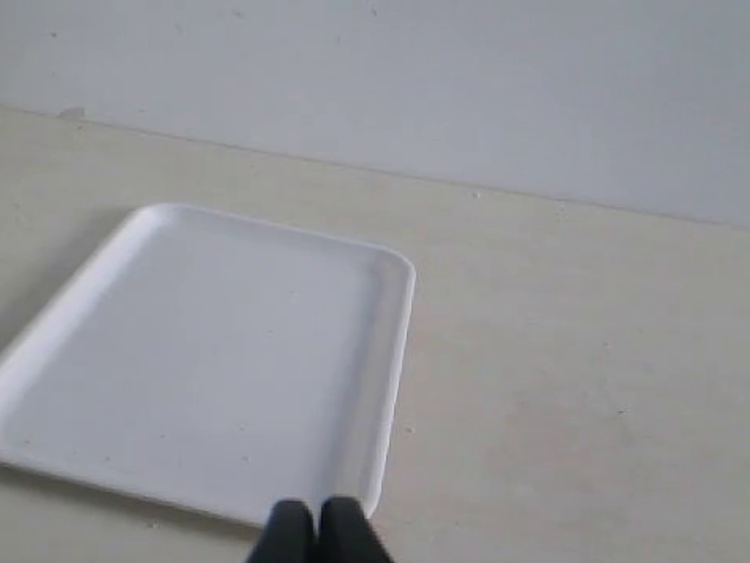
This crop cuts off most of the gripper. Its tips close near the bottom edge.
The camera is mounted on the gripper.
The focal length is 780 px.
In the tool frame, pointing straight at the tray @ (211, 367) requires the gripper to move down.
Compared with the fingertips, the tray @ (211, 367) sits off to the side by 6cm left.
